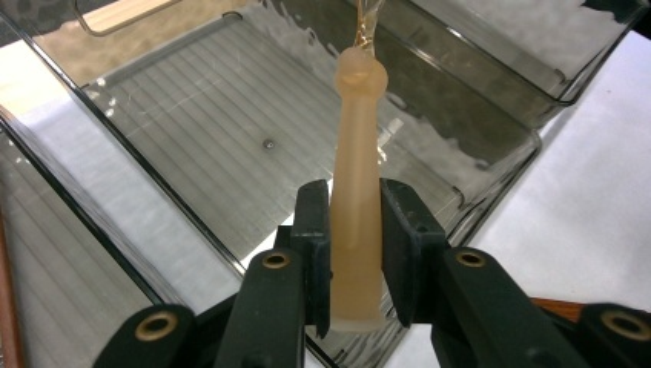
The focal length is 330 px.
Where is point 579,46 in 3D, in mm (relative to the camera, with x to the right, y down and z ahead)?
(221, -120, 287)

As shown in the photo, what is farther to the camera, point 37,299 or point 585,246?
point 585,246

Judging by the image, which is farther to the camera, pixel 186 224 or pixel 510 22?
pixel 510 22

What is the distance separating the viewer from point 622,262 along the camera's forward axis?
0.23 m

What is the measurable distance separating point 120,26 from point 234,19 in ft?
0.30

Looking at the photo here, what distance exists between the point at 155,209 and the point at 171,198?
0.01 metres

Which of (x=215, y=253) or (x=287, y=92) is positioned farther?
(x=287, y=92)

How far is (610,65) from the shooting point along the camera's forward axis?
1.074 feet

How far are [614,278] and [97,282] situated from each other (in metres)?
0.33

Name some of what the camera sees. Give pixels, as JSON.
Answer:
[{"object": "handle", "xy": [356, 115]}]

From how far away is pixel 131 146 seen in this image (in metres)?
0.23

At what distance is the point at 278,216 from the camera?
216 millimetres

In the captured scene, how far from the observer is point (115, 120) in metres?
0.23

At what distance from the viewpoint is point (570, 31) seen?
28.5cm

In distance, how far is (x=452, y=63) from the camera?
0.21 metres

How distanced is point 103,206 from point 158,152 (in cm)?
4.8

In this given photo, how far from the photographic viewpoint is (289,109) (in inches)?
10.10

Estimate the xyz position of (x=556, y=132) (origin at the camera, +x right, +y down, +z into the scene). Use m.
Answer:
(0.196, -0.044, 0.280)
